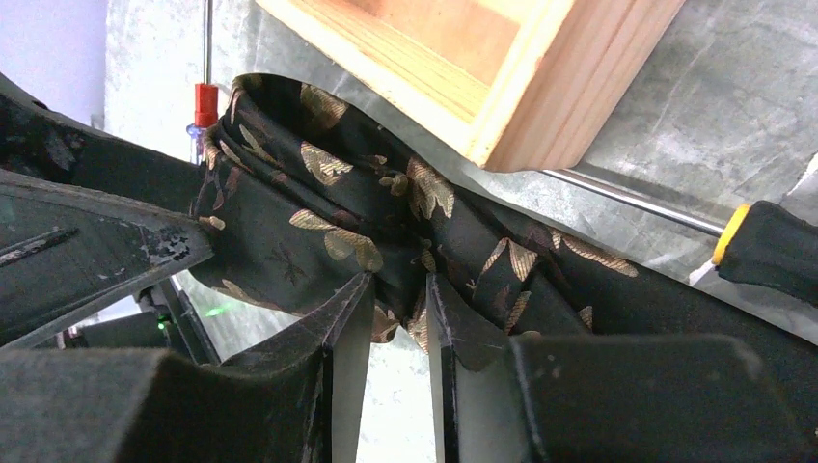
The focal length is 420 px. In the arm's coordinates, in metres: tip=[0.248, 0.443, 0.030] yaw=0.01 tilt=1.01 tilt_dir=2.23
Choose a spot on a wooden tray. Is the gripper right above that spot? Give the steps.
Wooden tray: pixel (506, 72)
Spot straight below the gripper: (428, 275)
Error right in the picture: about 0.064 m
Error up in the picture: about 0.055 m
Picture right, in the arm's axes = (cos(yaw), sin(yaw)) = (cos(0.01), sin(0.01)) = (1.000, 0.010)
Picture up, in the arm's axes = (-sin(yaw), cos(yaw)) = (-0.010, 1.000)
Move = error right * picture right + error up * picture up = 0.064 * (1.000, 0.010) + 0.055 * (-0.010, 1.000) = (0.063, 0.056) m
Target = tip + move = (0.248, 0.443) + (0.063, 0.056) = (0.311, 0.499) m
Distance to move = sqrt(0.063^2 + 0.056^2) = 0.084 m
Lined up (within 0.02 m)? 0.084 >= 0.02, so no
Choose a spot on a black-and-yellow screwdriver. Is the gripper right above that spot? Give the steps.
Black-and-yellow screwdriver: pixel (765, 255)
Spot straight below the gripper: (428, 275)
Error right in the picture: about 0.099 m
Error up in the picture: about 0.022 m
Picture right, in the arm's axes = (cos(yaw), sin(yaw)) = (cos(0.01), sin(0.01)) = (1.000, 0.010)
Picture up, in the arm's axes = (-sin(yaw), cos(yaw)) = (-0.010, 1.000)
Move = error right * picture right + error up * picture up = 0.099 * (1.000, 0.010) + 0.022 * (-0.010, 1.000) = (0.099, 0.023) m
Target = tip + move = (0.248, 0.443) + (0.099, 0.023) = (0.347, 0.466) m
Distance to move = sqrt(0.099^2 + 0.023^2) = 0.102 m
Lined up (within 0.02 m)? 0.102 >= 0.02, so no
